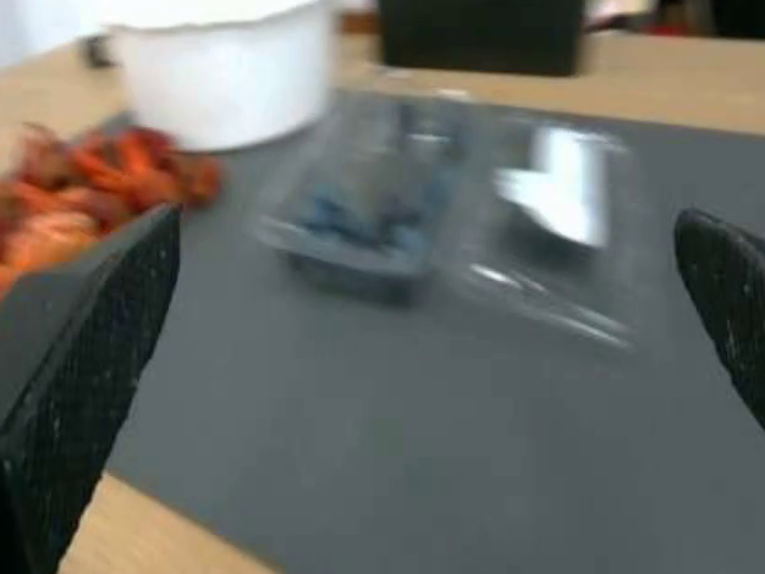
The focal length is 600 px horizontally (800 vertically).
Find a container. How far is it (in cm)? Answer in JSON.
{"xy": [221, 44], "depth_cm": 46.6}
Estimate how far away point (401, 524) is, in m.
0.227
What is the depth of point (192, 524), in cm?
23.5
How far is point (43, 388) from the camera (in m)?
0.076
